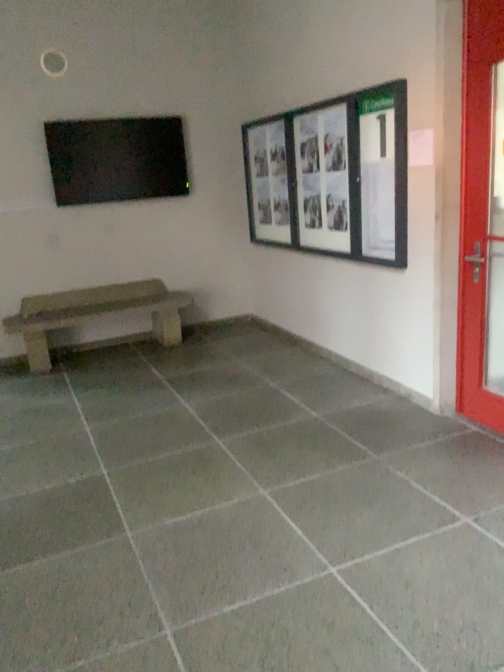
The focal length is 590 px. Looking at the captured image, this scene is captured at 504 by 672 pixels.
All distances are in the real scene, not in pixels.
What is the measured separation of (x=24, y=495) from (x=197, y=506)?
98cm

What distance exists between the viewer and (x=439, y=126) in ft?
10.6

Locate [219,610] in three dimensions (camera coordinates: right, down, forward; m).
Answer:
(-0.12, 1.03, 2.19)

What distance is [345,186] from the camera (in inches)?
167

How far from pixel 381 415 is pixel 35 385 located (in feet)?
9.35

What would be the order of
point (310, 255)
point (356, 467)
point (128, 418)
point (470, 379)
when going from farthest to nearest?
point (310, 255)
point (128, 418)
point (470, 379)
point (356, 467)

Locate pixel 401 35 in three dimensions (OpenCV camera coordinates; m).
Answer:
(0.87, -1.75, 3.41)

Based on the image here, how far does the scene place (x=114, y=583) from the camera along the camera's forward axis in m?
2.39

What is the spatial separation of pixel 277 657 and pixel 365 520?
34.3 inches

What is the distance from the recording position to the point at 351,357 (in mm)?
4591

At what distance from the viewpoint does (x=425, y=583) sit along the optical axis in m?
2.24

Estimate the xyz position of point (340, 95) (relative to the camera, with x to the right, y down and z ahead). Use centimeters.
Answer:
(62, -167, 408)

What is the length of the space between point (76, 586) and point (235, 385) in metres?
2.27

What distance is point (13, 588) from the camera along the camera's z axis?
2407 millimetres

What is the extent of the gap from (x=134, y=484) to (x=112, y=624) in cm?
103

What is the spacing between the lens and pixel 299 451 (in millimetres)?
3378

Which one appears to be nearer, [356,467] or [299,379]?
[356,467]

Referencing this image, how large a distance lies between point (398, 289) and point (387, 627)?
234 centimetres

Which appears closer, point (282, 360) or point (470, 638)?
point (470, 638)

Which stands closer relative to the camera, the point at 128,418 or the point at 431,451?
the point at 431,451

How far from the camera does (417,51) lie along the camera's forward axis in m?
3.31

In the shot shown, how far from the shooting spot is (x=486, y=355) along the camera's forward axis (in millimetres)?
3377

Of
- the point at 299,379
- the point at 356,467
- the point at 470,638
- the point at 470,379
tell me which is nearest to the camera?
the point at 470,638
